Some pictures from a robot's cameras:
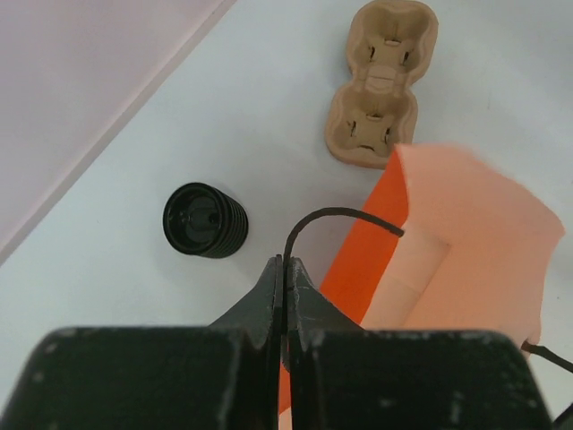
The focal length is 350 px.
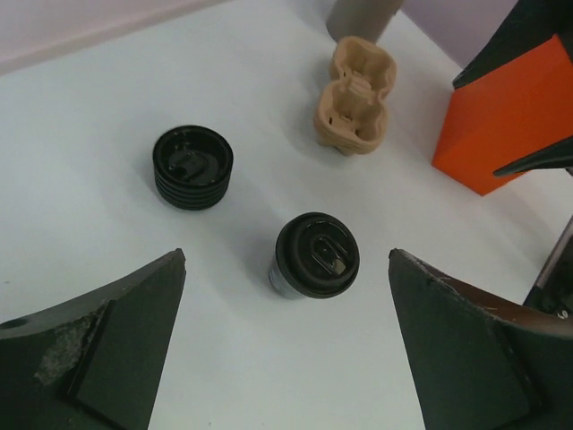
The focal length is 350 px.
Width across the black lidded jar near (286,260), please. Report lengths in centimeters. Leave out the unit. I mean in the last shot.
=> 8.6
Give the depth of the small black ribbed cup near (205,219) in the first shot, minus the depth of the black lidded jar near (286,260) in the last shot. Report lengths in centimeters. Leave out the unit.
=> 10.9
